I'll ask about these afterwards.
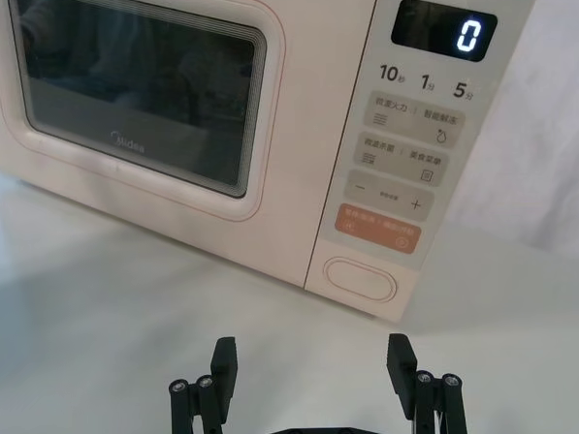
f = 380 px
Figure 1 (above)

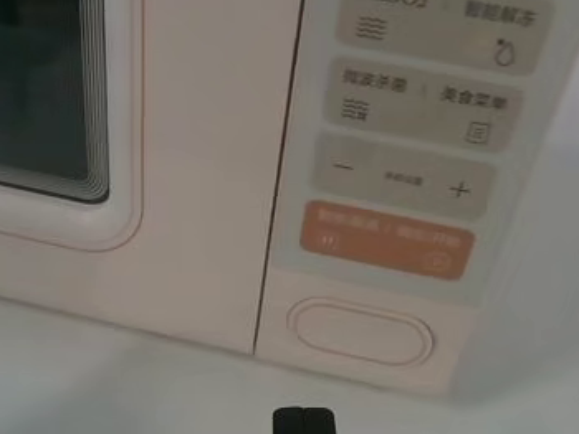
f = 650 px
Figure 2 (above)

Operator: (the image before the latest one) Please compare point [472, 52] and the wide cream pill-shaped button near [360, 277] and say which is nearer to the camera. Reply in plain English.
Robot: Point [472, 52] is closest.
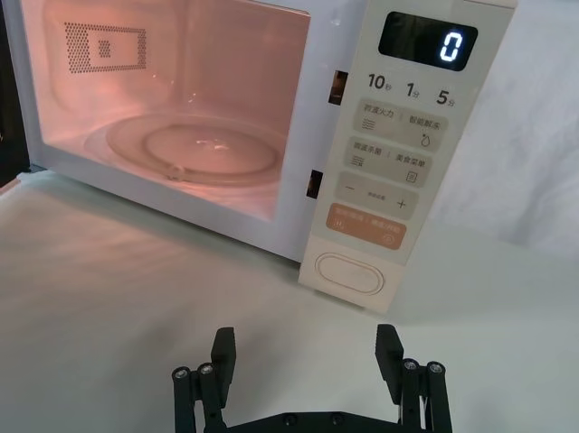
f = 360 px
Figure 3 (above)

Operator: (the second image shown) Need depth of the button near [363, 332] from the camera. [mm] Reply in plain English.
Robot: Its depth is about 258 mm.
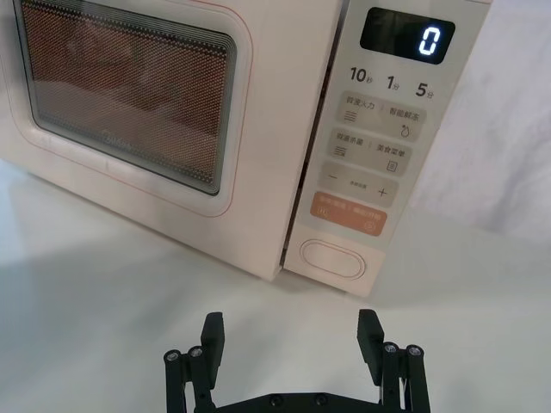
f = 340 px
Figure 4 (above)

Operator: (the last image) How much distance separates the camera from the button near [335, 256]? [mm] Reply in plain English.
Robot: Roughly 292 mm from the viewpoint.
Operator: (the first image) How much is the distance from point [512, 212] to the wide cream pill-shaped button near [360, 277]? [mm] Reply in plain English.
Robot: My estimate is 395 mm.
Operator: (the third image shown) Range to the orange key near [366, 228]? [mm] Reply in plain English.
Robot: About 274 mm from the camera.
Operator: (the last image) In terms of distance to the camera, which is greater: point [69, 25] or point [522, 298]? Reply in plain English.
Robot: Looks like point [522, 298].
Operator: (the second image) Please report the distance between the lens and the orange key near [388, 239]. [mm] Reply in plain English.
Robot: I'd say 232 mm.
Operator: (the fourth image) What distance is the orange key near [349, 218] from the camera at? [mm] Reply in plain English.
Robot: Estimated at 273 mm.
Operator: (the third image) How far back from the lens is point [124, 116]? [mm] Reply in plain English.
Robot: That's 486 mm.
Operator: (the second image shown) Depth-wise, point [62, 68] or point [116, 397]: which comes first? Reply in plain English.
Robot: Point [62, 68], I think.
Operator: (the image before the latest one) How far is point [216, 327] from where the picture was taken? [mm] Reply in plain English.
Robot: It's roughly 272 mm from the lens.
